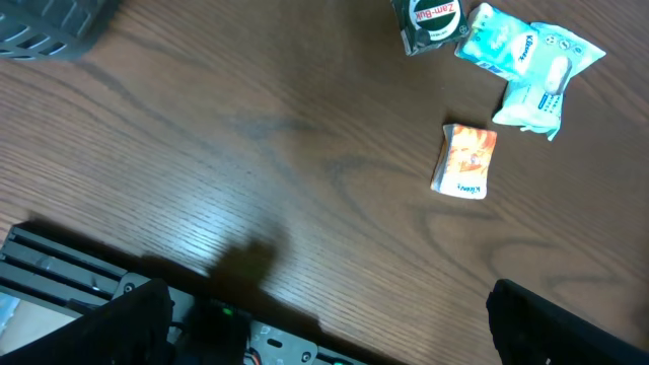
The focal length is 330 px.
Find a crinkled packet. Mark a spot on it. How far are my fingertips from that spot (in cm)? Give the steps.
Where the fingertips would meet: at (323, 299), depth ~ 9.5 cm
Crinkled packet: at (470, 143), depth ~ 33.6 cm
Ahead = object depth - fingertip depth = 33.6 - 9.5 = 24.1 cm
Right of the fingertips ~ 14.8 cm
Down from the fingertips ~ -7.5 cm
Straight-line distance = sqrt(ahead**2 + right**2 + down**2) = sqrt(24.1**2 + 14.8**2 + (-7.5)**2) = 29.3 cm
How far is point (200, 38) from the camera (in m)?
0.317
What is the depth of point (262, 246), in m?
0.342
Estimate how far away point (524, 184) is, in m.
0.388
